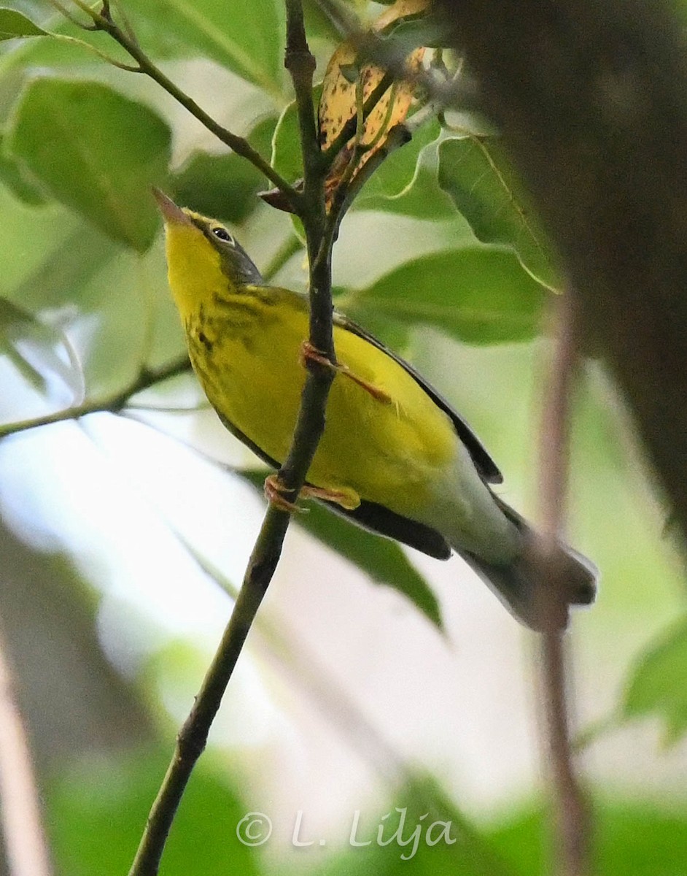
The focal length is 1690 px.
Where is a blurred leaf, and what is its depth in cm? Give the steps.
Position in the image: (365, 552)
Opposite edges: (248, 469), (440, 613)
Size in pixels = sqrt((440 - 248)^2 + (613 - 469)^2) = 240 px
Actual size ≈ 5.2 cm
Depth = focal length * actual size / size in pixels = 1690 * 5.2 / 240 = 36.6 cm
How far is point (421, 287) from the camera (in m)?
0.355
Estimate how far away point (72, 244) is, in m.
0.393
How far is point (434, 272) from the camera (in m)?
0.352
